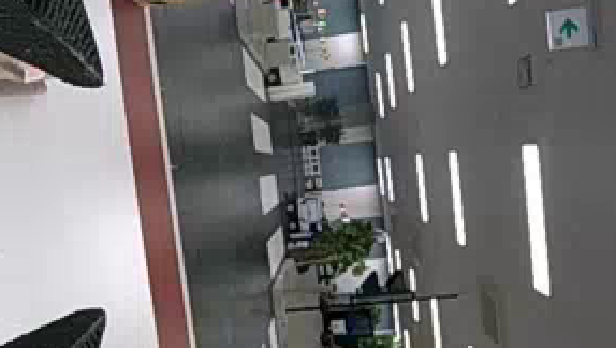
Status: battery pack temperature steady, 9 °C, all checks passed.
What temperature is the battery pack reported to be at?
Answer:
9 °C
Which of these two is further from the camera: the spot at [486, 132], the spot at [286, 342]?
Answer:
The spot at [286, 342].
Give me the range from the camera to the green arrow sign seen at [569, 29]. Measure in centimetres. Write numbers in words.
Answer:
Two hundred eighty-four centimetres.
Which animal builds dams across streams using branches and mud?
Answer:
The beaver
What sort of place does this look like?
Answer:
A large indoor office
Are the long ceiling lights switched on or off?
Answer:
Switched on
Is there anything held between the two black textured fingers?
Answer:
No, nothing can be seen held between the fingers.
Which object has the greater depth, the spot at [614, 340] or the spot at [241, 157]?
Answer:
The spot at [241, 157].
